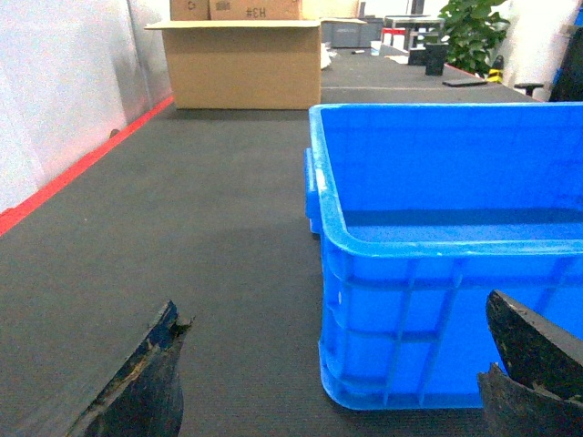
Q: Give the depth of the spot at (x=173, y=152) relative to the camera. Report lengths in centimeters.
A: 84.2 centimeters
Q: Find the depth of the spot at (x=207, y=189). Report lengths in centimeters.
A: 67.0 centimeters
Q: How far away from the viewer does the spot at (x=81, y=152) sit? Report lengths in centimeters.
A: 83.2 centimeters
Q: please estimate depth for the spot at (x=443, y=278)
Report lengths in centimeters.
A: 22.4 centimeters
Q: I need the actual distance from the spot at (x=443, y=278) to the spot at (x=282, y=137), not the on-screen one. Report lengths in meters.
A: 0.766 meters
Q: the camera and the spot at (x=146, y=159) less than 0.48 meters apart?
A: no
